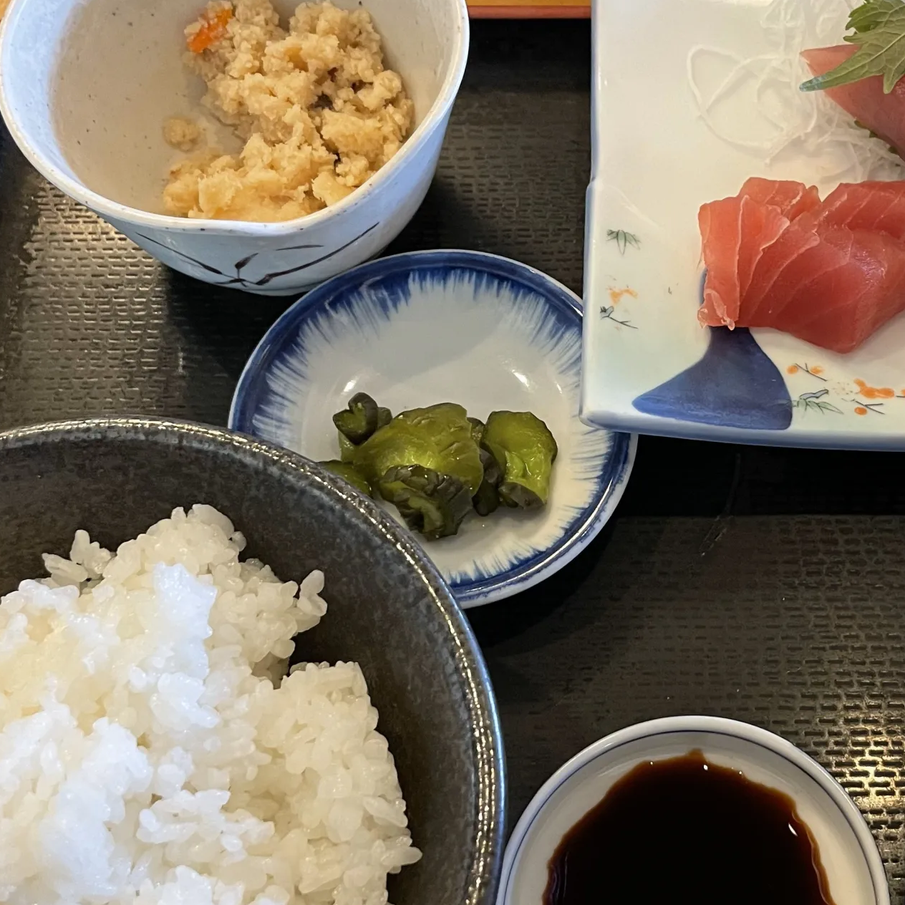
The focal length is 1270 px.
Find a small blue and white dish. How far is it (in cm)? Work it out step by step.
Position in the image: (439, 361)
Endpoints: (303, 296), (615, 505)
Size in the image = √((615 − 303)² + (505 − 296)²) = 376 px
Physical size ≈ 9.3 cm
Depth = focal length × physical size ÷ size in the image = 1270 × 9.3 ÷ 376 = 31.4 cm
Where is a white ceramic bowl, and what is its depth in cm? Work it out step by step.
Position in the image: (140, 79)
Endpoints: (1, 112), (463, 10)
Size in the image = √((463 − 1)² + (112 − 10)²) = 473 px
Physical size ≈ 11.4 cm
Depth = focal length × physical size ÷ size in the image = 1270 × 11.4 ÷ 473 = 30.6 cm
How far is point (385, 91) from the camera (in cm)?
31.7
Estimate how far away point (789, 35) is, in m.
0.368
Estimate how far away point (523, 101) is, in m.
0.356
